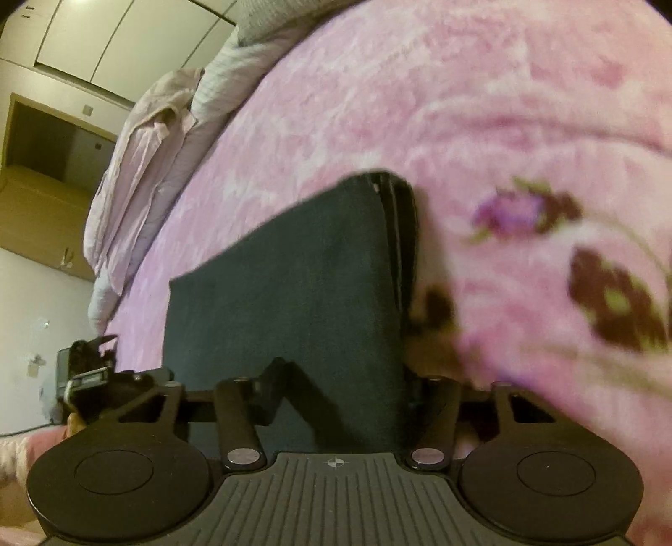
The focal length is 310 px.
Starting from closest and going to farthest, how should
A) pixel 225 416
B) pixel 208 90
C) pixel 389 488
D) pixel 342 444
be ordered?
1. pixel 389 488
2. pixel 225 416
3. pixel 342 444
4. pixel 208 90

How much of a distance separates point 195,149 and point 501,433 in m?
0.82

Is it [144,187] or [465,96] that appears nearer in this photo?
[465,96]

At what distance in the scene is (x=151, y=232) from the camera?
85.2 cm

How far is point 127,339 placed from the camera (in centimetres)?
83.2

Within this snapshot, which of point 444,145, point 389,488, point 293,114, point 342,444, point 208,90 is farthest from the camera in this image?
point 208,90

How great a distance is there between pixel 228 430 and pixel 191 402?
0.074ft

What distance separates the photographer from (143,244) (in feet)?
2.90

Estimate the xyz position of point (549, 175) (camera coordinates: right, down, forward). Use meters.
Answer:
(0.105, -0.051, 0.108)

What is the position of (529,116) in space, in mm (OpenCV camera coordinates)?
(112, -92, 120)

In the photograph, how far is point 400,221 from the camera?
143 mm

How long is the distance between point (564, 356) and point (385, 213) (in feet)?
0.34

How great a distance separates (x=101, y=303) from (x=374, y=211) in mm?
1390

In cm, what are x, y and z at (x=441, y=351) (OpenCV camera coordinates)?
(5.4, 3.1, 13.2)

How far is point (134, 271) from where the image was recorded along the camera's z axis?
970mm

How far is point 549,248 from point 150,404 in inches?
6.14

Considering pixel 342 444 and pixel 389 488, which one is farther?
pixel 342 444

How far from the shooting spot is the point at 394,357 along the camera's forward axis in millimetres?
114

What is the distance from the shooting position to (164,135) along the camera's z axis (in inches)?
24.27

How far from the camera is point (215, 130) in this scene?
2.160 ft

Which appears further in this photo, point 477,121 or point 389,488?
point 477,121

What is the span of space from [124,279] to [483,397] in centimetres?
121.1

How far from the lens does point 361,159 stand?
8.56 inches
